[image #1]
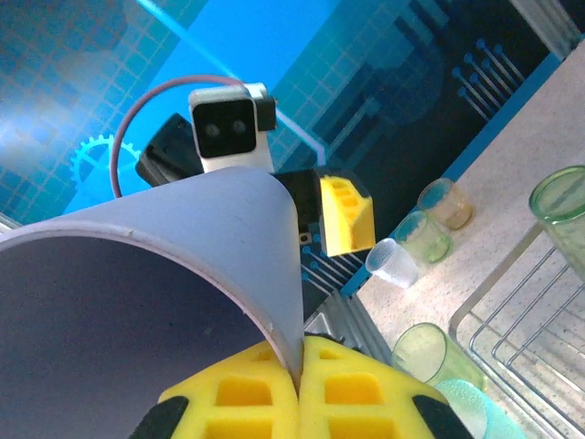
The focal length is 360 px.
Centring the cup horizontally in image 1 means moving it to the left.
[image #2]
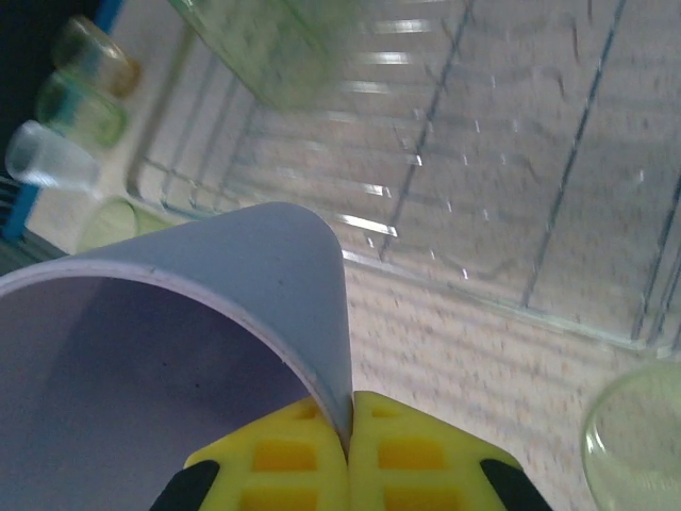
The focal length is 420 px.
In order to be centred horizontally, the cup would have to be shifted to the right.
